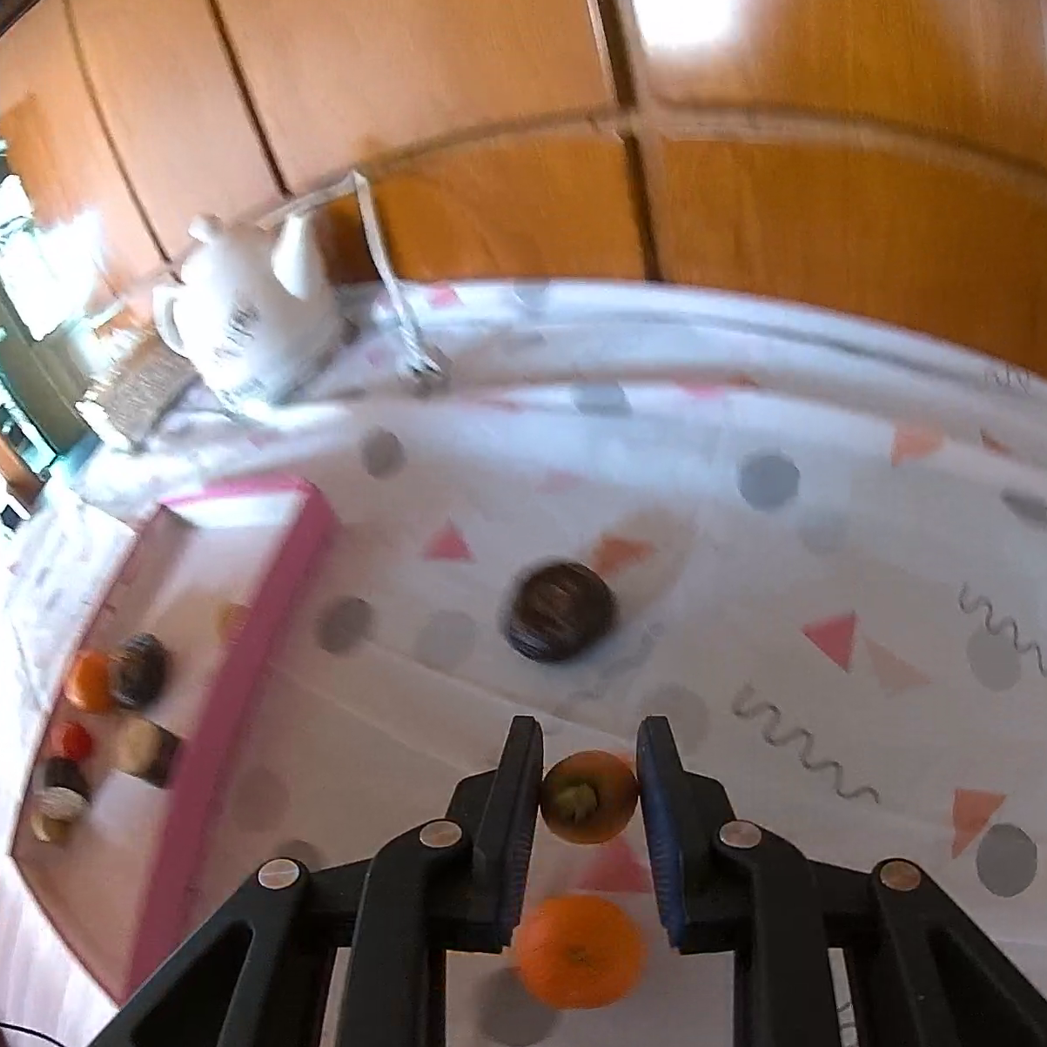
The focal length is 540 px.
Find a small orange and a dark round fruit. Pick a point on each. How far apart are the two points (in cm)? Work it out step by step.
Small orange: pixel (579, 949), depth ~ 12.6 cm
Dark round fruit: pixel (561, 609), depth ~ 20.6 cm
Gap in the image plane ~ 9.4 cm
Depth gap = 20.6 - 12.6 = 8.0 cm
Straight-line distance = sqrt(gap in the image plane**2 + depth gap**2) = sqrt(9.4**2 + 8.0**2) = 12.3 cm
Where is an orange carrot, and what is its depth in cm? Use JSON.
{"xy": [588, 795], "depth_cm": 10.3}
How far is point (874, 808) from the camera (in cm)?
16.2
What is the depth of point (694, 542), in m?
0.240
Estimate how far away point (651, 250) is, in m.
0.320
